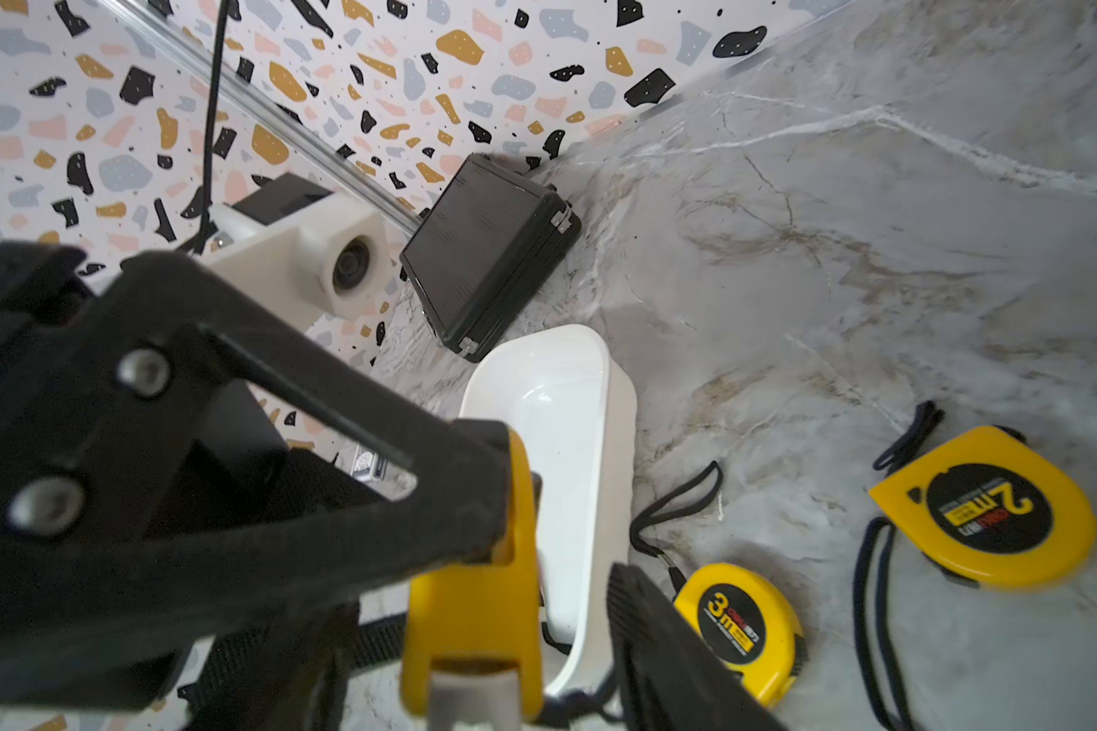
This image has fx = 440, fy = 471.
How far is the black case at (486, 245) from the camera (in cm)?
50.0
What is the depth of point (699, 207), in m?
0.396
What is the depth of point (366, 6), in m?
0.547
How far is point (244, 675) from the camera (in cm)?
6.5
